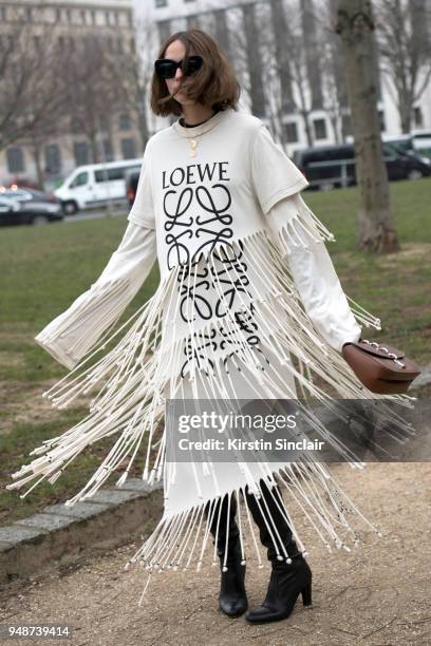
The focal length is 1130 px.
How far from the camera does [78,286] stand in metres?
13.7

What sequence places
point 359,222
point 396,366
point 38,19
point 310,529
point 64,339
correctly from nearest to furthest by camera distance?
point 396,366 → point 64,339 → point 310,529 → point 359,222 → point 38,19

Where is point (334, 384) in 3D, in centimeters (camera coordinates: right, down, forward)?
(37, 19, 353)

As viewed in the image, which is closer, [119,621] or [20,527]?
[119,621]

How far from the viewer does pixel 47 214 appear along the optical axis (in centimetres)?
3800

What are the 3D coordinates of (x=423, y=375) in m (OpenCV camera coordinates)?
(1.21, 0.30, 6.58)

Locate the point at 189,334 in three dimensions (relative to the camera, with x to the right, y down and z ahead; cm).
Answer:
(-8, 3, 349)

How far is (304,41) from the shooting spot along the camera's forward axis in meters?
57.0

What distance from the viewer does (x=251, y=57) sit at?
2211 inches

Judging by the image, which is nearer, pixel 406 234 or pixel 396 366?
pixel 396 366

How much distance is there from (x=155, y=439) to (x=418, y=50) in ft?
157

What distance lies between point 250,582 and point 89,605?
58cm

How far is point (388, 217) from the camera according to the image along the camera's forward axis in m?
13.2

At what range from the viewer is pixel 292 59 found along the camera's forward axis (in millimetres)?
57719

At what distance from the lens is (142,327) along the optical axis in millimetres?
3637

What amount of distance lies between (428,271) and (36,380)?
506 centimetres

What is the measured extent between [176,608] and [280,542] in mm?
585

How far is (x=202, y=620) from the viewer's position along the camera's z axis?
370cm

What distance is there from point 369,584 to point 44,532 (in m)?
1.45

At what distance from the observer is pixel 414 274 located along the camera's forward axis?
1153cm

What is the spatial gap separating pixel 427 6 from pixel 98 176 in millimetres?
16729

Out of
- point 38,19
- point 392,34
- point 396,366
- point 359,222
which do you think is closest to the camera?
point 396,366

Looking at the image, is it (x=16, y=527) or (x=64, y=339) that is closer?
(x=64, y=339)
